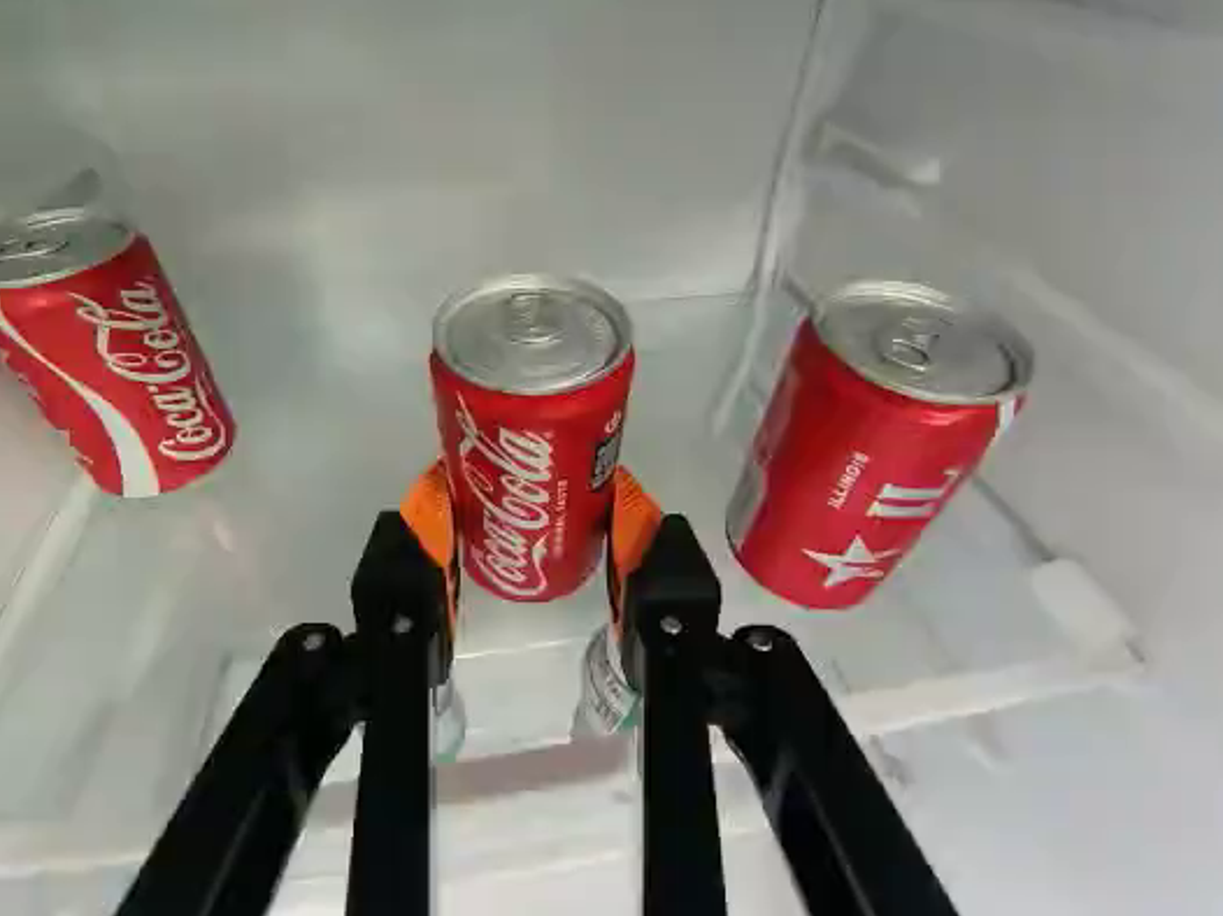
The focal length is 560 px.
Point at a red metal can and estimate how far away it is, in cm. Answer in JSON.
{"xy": [63, 287], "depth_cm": 17.2}
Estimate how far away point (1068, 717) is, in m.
0.213
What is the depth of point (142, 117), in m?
0.265
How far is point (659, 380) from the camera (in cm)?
39.7
